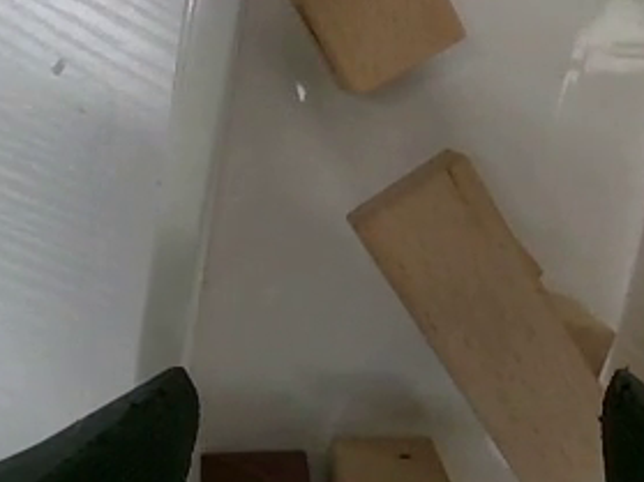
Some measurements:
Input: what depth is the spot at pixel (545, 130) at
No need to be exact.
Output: 25 cm
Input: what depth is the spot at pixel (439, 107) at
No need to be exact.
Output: 25 cm
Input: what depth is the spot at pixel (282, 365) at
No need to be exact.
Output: 26 cm
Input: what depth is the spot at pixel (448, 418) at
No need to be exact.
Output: 27 cm
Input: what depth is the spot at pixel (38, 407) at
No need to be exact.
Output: 26 cm
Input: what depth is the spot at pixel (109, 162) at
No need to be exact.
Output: 24 cm
